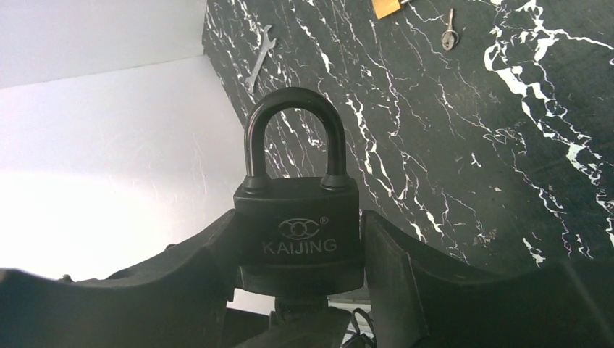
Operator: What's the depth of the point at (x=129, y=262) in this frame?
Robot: 65.8 centimetres
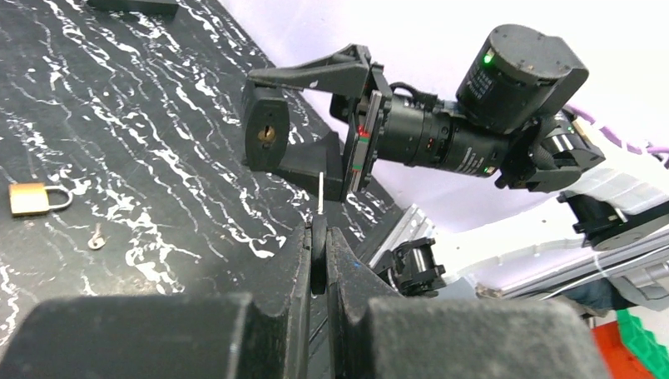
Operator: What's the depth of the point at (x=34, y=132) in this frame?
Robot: 43.6 centimetres
